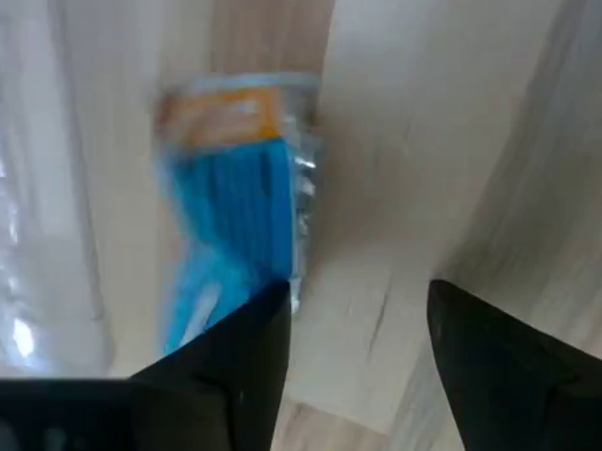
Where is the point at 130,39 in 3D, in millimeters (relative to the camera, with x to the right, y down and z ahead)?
(-44, -48, 112)

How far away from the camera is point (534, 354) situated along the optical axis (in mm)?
65

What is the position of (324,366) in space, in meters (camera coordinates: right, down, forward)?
(0.008, 0.045, 0.134)

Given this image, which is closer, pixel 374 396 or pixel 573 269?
pixel 573 269

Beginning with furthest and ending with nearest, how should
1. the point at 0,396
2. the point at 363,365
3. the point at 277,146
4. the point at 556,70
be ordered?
the point at 363,365 → the point at 277,146 → the point at 556,70 → the point at 0,396

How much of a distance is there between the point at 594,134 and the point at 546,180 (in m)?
0.013

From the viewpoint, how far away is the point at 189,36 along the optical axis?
10.5 cm

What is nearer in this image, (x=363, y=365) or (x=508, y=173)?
(x=508, y=173)

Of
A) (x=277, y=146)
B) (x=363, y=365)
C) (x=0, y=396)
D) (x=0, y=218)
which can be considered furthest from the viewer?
(x=0, y=218)

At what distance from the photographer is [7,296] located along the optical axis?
17.8 centimetres

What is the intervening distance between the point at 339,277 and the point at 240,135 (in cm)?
4.6

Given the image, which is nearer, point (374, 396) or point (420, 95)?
point (420, 95)

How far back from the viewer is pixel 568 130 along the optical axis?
0.084 meters

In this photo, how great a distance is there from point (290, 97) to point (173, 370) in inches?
2.62

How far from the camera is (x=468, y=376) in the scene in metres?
0.081

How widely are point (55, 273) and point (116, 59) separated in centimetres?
8.7

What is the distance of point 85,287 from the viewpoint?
0.519 feet

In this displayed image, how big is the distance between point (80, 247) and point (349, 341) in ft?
0.319

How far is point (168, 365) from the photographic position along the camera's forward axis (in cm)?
6.5

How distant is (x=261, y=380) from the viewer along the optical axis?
7.6 cm

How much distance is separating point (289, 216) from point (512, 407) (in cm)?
6.5

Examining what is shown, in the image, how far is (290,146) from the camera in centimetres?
10.2

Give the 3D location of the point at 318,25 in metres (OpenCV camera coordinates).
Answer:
(0.004, -0.044, 0.094)
